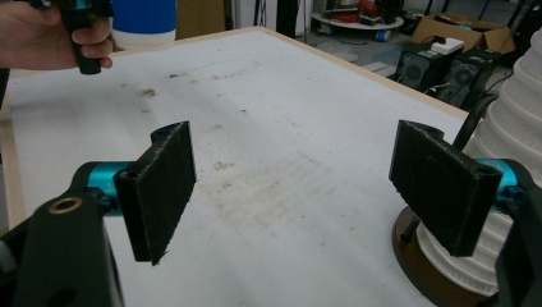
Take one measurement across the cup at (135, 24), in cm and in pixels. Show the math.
Physical size ≈ 5.4 cm
Endpoints: (113, 24), (175, 24)
Size in pixels = 175 - 113 = 62 px
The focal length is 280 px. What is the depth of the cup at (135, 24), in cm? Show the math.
Distance = focal length × physical size / size in pixels = 280 × 5.4 / 62 = 24.4 cm
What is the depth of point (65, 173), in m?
0.29
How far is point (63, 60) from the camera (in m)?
0.33
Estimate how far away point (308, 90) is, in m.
0.46
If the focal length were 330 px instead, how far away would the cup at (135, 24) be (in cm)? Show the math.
Distance = focal length × physical size / size in pixels = 330 × 5.4 / 62 = 28.7 cm
